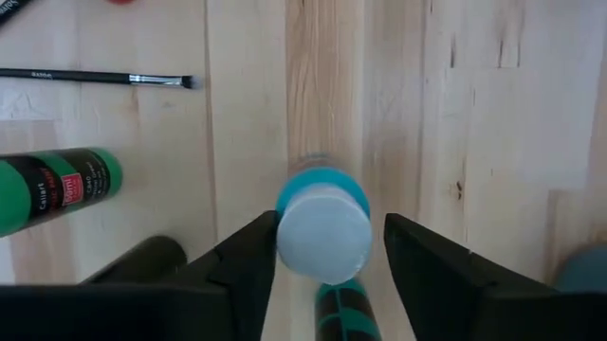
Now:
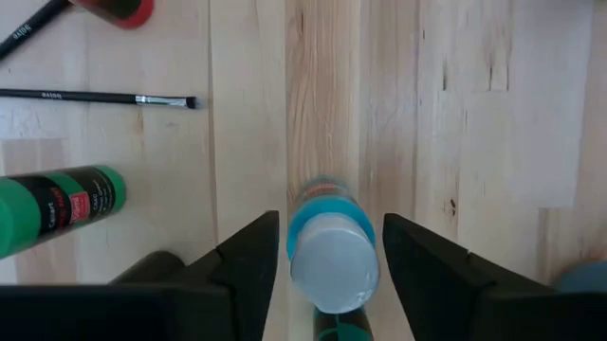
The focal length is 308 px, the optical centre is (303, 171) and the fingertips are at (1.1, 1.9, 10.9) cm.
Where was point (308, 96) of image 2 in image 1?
[310, 74]
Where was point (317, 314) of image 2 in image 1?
[318, 298]
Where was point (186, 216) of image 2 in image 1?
[184, 200]
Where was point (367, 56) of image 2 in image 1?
[371, 33]
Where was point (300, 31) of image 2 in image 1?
[301, 5]
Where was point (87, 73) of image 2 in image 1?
[78, 51]
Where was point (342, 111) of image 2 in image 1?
[345, 89]
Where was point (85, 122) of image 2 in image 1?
[78, 103]
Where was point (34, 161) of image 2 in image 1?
[25, 143]
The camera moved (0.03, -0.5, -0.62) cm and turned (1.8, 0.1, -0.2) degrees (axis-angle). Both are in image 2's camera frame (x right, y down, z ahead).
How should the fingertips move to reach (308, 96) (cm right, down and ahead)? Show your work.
Same point in image 1: (310, 74)
Lens distortion: small
Without the rotation = (310, 74) rotated by (-1.8, -0.1, 0.2) degrees = (310, 85)
Shift in y = 85 − 96 = -11 px
Pixels from centre = 85 − 171 = -86 px
Depth = (focal length × move down − pixels from centre × move ahead) / shift = (308 × (-0.5) − (-86) × (-0.62)) / (-11) = (-154 − 53.32) / (-11) = -207.32 / (-11) = 18.8 cm
Right of the camera = (x − centre x) × depth / focal length = (308 − 303) × 18.8 / 308 = 0.3 cm
Down from the camera = (y − centre y) × depth / focal length = (96 − 171) × 18.8 / 308 = -4.6 cm
From the fingertips = (right, down, depth) − fingertips = (0.3, -4.6, 18.8) − (1.1, 1.9, 10.9) = (-0.8, -6.5, 7.9) cm
Between the fingers? no
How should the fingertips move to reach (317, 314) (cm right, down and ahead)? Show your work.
Same point in image 1: (318, 298)
Lens distortion: small
Without the rotation = (318, 298) rotated by (-1.8, -0.1, 0.2) degrees = (317, 310)
Shift in y = 310 − 314 = -4 px, too small to triangulate
Depth by eye ≈ 19.0 cm
Right of the camera = (x − centre x) × depth / focal length = (317 − 303) × 19.0 / 308 = 0.9 cm
Down from the camera = (y − centre y) × depth / focal length = (314 − 171) × 19.0 / 308 = 8.8 cm
From the fingertips = (right, down, depth) − fingertips = (0.9, 8.8, 19.0) − (1.1, 1.9, 10.9) = (-0.2, 6.9, 8.1) cm
Between the fingers? no
